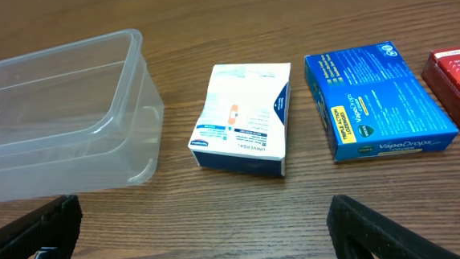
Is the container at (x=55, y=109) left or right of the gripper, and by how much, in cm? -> Left by 19.3 cm
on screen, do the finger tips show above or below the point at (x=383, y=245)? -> Above
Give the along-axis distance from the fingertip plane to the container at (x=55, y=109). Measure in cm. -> 24.0 cm
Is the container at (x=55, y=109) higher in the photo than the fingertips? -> Yes
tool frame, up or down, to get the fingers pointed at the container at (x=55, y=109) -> Down
